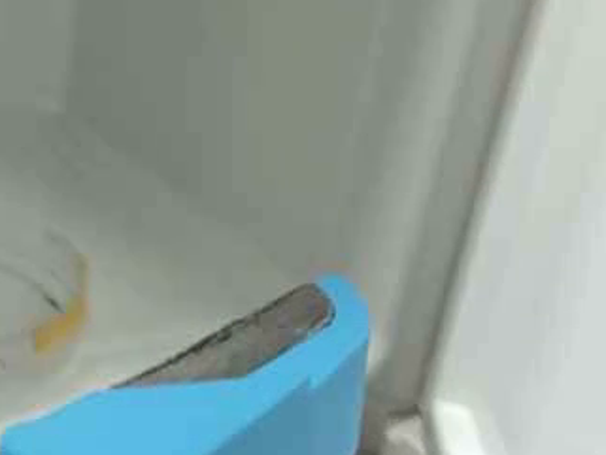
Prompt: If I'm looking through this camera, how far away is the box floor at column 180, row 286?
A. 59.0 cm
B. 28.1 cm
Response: B

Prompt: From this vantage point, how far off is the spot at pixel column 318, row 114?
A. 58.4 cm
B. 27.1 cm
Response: B

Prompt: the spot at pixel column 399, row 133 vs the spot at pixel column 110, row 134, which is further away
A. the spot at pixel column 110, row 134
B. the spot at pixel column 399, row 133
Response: A

